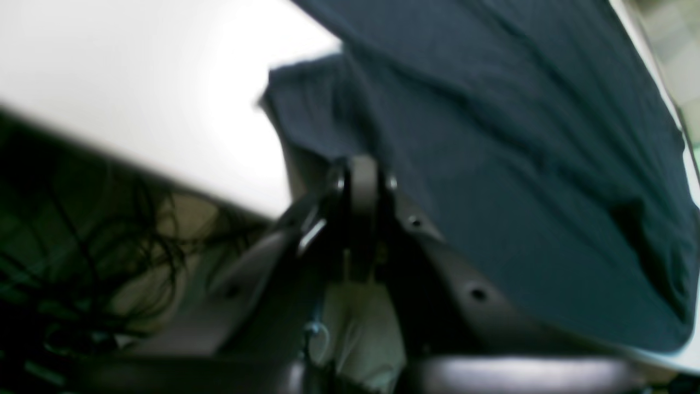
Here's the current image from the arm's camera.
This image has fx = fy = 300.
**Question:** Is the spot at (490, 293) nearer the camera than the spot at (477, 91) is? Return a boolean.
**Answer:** true

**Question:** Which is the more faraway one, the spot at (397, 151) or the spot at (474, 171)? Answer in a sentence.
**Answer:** Between the spot at (397, 151) and the spot at (474, 171), the object deeper in the scene is the spot at (474, 171).

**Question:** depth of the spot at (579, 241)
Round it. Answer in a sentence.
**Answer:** The spot at (579, 241) has a depth from the camera of 26 cm.

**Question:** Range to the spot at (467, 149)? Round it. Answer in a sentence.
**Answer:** The distance from the camera to the spot at (467, 149) is 23 cm.

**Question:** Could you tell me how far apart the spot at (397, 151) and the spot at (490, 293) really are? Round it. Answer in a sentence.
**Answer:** A string stretched from the spot at (397, 151) to the spot at (490, 293) would measure 14 cm.

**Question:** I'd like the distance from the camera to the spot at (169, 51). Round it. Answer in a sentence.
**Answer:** Seen from the camera, the spot at (169, 51) lies at a depth of 14 cm.

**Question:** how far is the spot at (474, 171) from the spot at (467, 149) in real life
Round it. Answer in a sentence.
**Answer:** A straight line from the spot at (467, 149) to the spot at (474, 171) would be 2 cm long.

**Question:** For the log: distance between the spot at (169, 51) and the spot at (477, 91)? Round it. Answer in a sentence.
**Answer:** As the crow flies, the spot at (169, 51) to the spot at (477, 91) is 23 cm.

